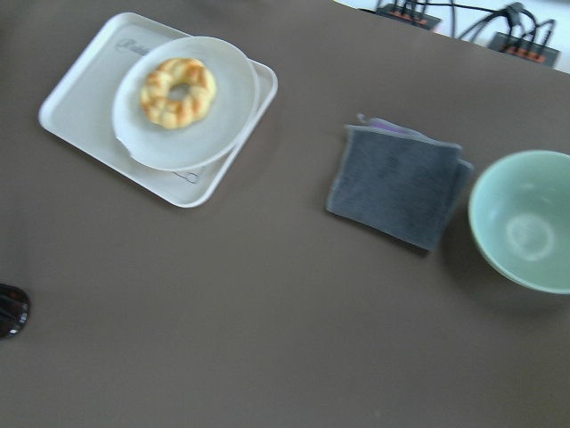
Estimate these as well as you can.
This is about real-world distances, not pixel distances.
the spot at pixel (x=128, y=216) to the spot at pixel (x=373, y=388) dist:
34.7 centimetres
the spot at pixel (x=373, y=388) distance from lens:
40.4 centimetres
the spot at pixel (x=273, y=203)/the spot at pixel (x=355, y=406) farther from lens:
the spot at pixel (x=273, y=203)
